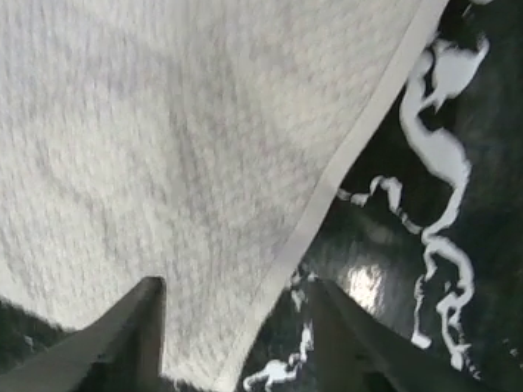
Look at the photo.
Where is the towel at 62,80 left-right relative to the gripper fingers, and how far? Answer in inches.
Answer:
Around 2.5in to the left.
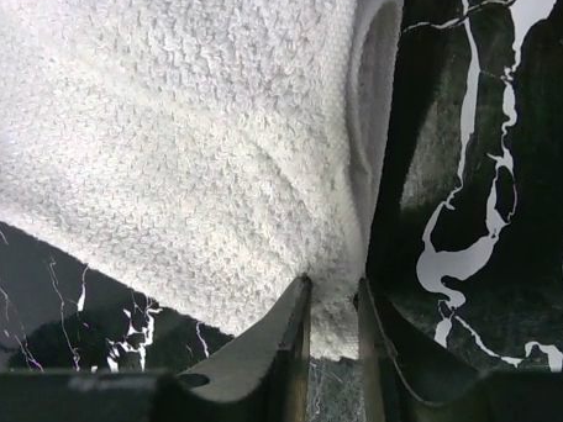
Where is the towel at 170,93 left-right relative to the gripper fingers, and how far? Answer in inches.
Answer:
Around 1.9in to the left.
